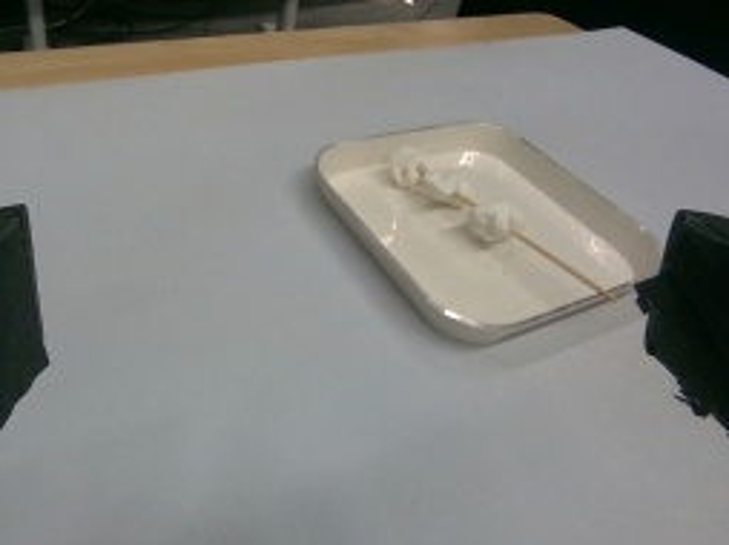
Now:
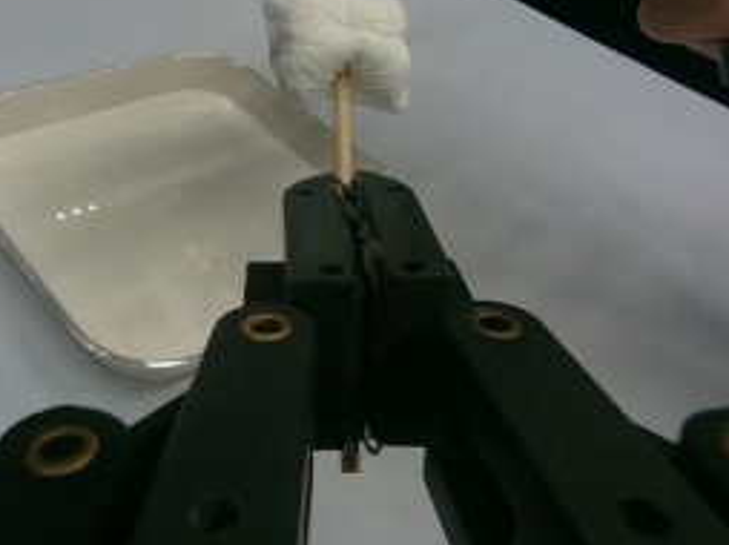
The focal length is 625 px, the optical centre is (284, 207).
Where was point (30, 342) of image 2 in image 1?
[388, 302]
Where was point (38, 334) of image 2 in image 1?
[392, 298]
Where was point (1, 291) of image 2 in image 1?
[364, 268]
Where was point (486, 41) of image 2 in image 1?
[727, 129]
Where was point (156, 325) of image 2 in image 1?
[469, 306]
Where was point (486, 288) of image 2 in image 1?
hidden
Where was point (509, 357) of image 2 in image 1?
on the gripper
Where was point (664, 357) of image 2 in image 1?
out of view
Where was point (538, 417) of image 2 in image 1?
on the gripper
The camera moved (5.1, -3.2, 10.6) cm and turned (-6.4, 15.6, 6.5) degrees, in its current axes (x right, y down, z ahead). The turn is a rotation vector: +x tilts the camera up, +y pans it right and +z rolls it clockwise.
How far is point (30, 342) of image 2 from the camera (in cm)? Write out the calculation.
Same point in image 1: (388, 302)
Lens distortion: small
Corrected for the turn = (388, 302) rotated by (6.4, -15.6, -6.5) degrees = (223, 228)
Shift in x = 223 - 30 = 193 px
Pixels from centre = 223 - 284 = -61 px
Depth = (focal length * move right - pixels from centre * move ahead) / shift = (625 * 5.1 - (-61) * 10.6) / 193 = (3187.5 - (-646.6)) / 193 = 3834.1 / 193 = 19.9 cm
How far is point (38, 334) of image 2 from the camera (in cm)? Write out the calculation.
Same point in image 1: (392, 298)
Lens distortion: small
Corrected for the turn = (392, 298) rotated by (6.4, -15.6, -6.5) degrees = (226, 224)
Shift in x = 226 - 38 = 188 px
Pixels from centre = 226 - 284 = -58 px
Depth = (focal length * move right - pixels from centre * move ahead) / shift = (625 * 5.1 - (-58) * 10.6) / 188 = (3187.5 - (-614.8)) / 188 = 3802.3 / 188 = 20.2 cm
